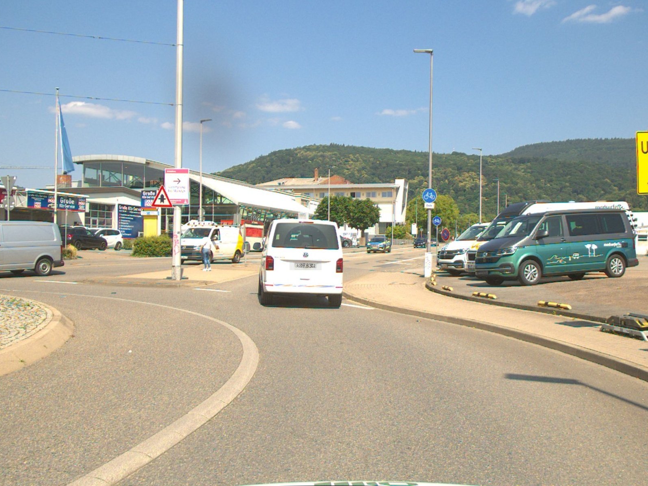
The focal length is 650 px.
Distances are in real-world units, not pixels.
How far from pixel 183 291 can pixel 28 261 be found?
862cm

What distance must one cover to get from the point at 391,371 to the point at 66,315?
6535 millimetres

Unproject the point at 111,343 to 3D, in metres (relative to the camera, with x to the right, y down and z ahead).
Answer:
(-2.81, 1.27, 8.68)

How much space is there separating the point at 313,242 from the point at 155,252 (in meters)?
27.8

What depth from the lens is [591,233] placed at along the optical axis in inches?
731

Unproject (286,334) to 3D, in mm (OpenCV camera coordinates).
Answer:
(-595, 1376, 10357)

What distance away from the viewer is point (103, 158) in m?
77.4

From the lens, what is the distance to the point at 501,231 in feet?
63.7

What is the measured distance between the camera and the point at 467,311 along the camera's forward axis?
13759 mm

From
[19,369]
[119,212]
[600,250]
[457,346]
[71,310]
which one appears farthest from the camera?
[119,212]

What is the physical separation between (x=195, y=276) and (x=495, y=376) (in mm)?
19463

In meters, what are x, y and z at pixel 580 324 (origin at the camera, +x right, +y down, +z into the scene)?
(4.47, 1.36, 11.39)

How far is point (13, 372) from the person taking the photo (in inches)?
266

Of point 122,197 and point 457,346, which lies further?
point 122,197

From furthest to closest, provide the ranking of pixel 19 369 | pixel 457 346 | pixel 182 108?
pixel 182 108 > pixel 457 346 > pixel 19 369

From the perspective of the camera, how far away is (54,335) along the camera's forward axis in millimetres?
8485

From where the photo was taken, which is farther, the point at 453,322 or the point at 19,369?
the point at 453,322

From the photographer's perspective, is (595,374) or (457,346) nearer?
(595,374)

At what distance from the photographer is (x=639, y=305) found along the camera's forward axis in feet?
40.9

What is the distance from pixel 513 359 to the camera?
8.69 metres

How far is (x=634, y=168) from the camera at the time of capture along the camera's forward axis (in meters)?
9.69

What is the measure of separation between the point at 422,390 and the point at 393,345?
9.62 feet

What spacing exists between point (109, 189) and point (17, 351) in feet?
174
